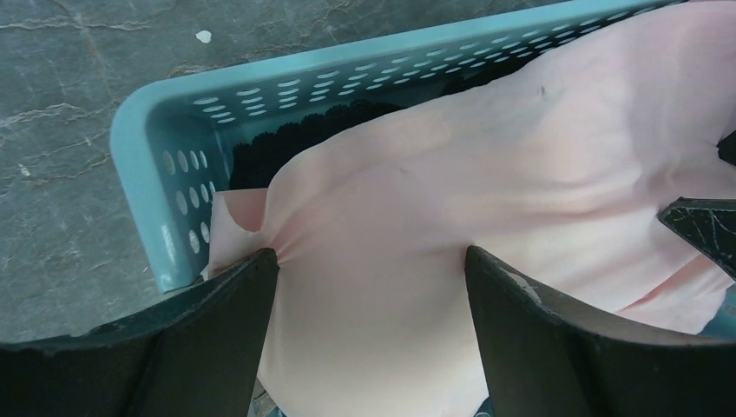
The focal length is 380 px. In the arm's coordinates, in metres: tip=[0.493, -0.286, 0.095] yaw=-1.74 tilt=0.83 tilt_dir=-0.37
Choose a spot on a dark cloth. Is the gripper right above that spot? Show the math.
Dark cloth: pixel (291, 144)
Going straight down, the gripper lands at: (369, 256)
Gap right in the image: about -0.030 m
Gap up in the image: about 0.050 m
Image right, in the arm's axes = (cos(yaw), sin(yaw)) = (cos(-1.74), sin(-1.74)) = (-0.168, -0.986)
Image up, in the arm's axes = (-sin(yaw), cos(yaw)) = (0.986, -0.168)
Move = gap right * image right + gap up * image up = -0.030 * (-0.168, -0.986) + 0.050 * (0.986, -0.168) = (0.054, 0.021) m
New position = tip + move = (0.493, -0.286) + (0.054, 0.021) = (0.547, -0.265) m
Length of the move = sqrt(0.054^2 + 0.021^2) = 0.058 m
Lined up (within 0.02 m)? 0.058 >= 0.02, so no
